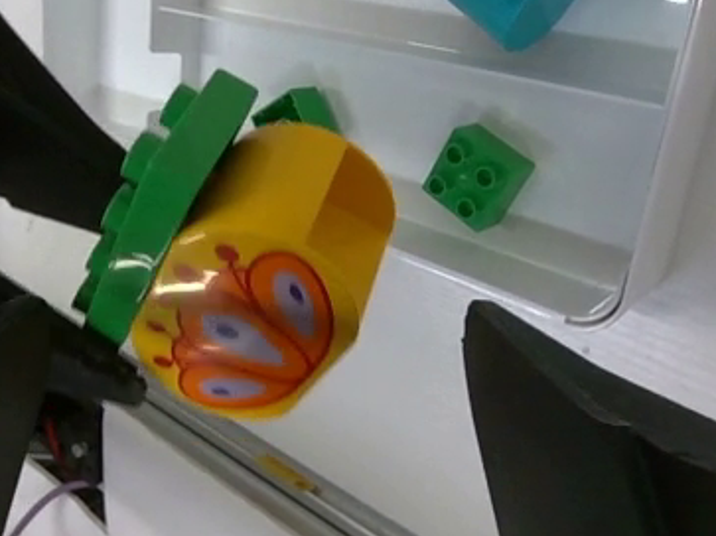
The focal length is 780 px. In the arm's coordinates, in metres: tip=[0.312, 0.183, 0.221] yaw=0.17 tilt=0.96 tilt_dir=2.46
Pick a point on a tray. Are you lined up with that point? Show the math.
Tray: pixel (703, 83)
Spot straight below the gripper: (253, 314)
Gap right in the image ≈ 0.024 m
Gap up in the image ≈ 0.040 m
Image right, in the arm's axes = (cos(yaw), sin(yaw)) = (cos(0.17), sin(0.17)) = (0.986, 0.169)
Image up, in the arm's axes = (-sin(yaw), cos(yaw)) = (-0.169, 0.986)
Move = gap right * image right + gap up * image up = 0.024 * (0.986, 0.169) + 0.040 * (-0.169, 0.986) = (0.017, 0.043) m
Goal = tip + move = (0.312, 0.183) + (0.017, 0.043) = (0.329, 0.226) m
Distance to move = sqrt(0.017^2 + 0.043^2) = 0.046 m
Lined up (within 0.02 m)? 0.046 >= 0.02, so no
